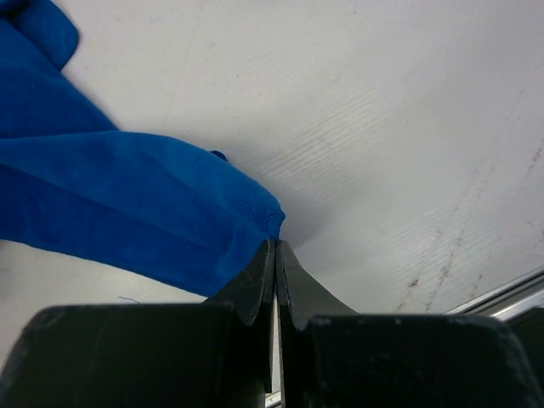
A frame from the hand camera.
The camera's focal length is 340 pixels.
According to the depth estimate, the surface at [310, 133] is 27.9 cm from the camera.
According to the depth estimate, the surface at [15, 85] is 31.3 cm from the camera.
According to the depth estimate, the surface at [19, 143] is 30.0 cm from the camera.
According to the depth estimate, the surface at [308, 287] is 9.4 cm from the camera.
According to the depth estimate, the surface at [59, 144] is 29.3 cm from the camera.
